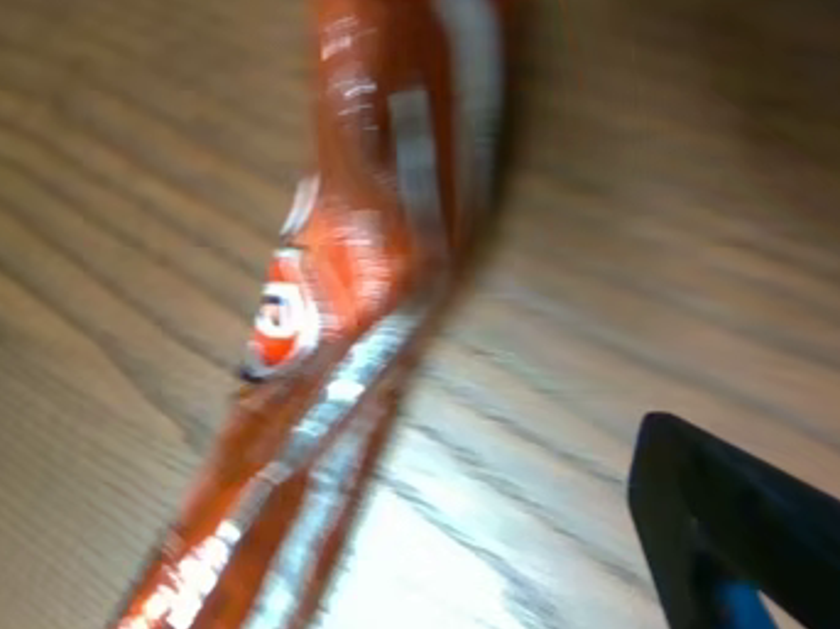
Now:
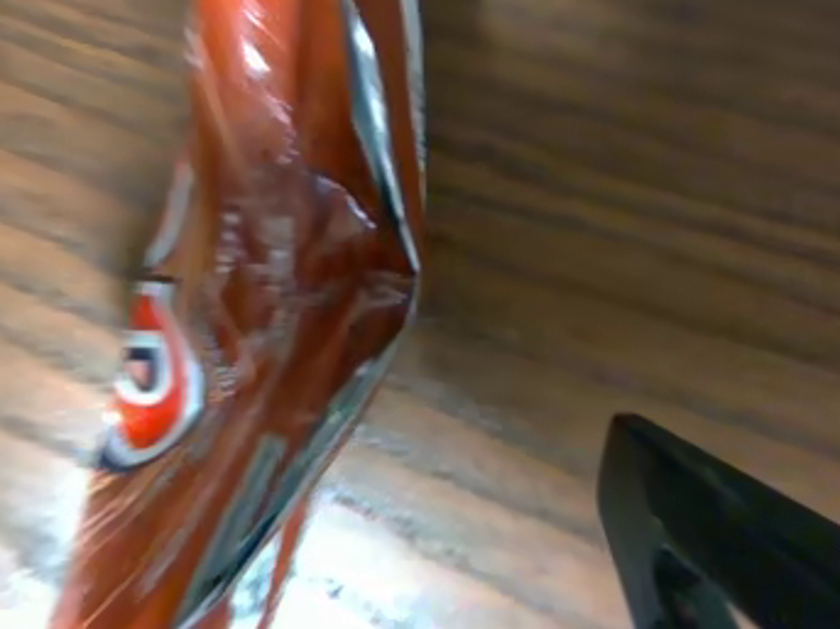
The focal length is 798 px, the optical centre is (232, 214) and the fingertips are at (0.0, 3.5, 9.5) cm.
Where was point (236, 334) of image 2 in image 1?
[341, 290]
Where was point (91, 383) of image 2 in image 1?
[242, 317]
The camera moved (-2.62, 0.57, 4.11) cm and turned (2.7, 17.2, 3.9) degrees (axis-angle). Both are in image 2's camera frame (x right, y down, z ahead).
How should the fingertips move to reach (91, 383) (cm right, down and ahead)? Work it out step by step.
Match in image 1: (242, 317)
Lens distortion: small
Without the rotation = (242, 317) rotated by (-2.7, -17.2, -3.9) degrees = (4, 368)
Disparity in x = 4 - 91 = -87 px
Pixels from centre = 4 - 232 = -228 px
Depth = (focal length × move right - pixels from centre × move ahead) / disparity = (798 × (-2.62) - (-228) × 4.11) / (-87) = (-2090.76 - (-937.08)) / (-87) = -1153.68 / (-87) = 13.3 cm
Right of the camera = (x - centre x) × depth / focal length = (91 - 232) × 13.3 / 798 = -2.4 cm
Down from the camera = (y - centre y) × depth / focal length = (383 - 214) × 13.3 / 798 = 2.8 cm
Offset = (right, down, depth) - fingertips = (-2.4, 2.8, 13.3) - (0.0, 3.5, 9.5) = (-2.4, -0.7, 3.8) cm
Between the fingers? no
